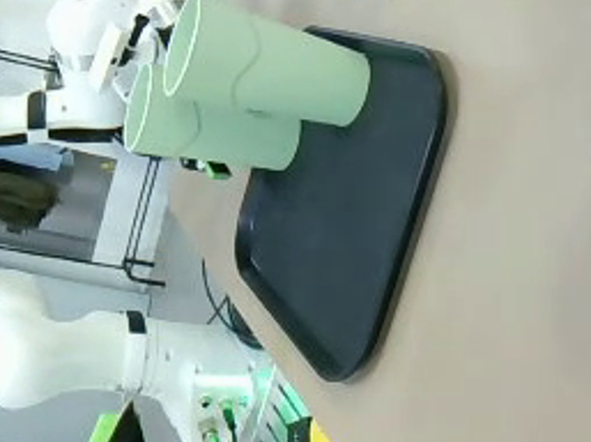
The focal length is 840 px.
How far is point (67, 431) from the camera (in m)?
4.498
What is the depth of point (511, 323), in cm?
47.4
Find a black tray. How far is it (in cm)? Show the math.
Location: (325, 226)
Opposite edges: (292, 336), (384, 42)
Apparent size = sqrt((384 - 292)^2 + (336 - 42)^2) = 308 px
Actual size ≈ 26.1 cm
Depth = focal length * actual size / apparent size = 840 * 26.1 / 308 = 71.2 cm
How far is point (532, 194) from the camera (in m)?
0.480
